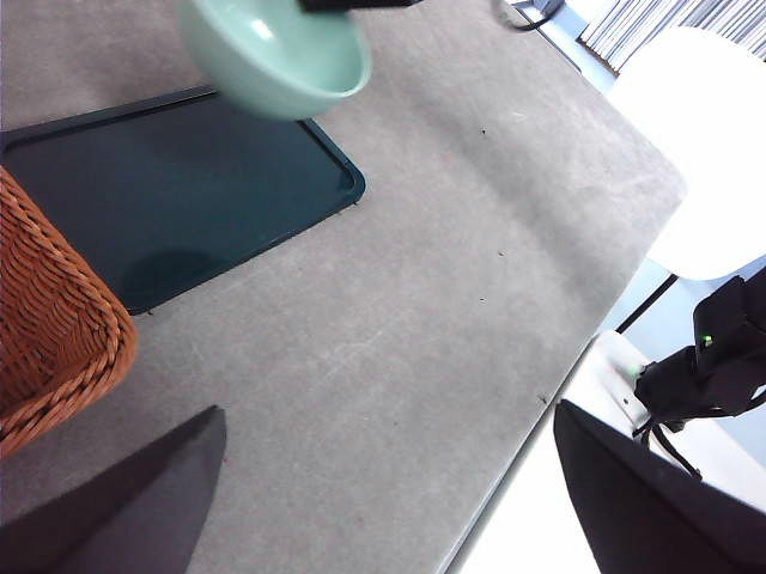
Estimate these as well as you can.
The basket near 48,324, left of the hand or right of it?
=> Left
Estimate the left/right move needed to align the gripper with the tray near 180,205.
=> Left 6.5 in
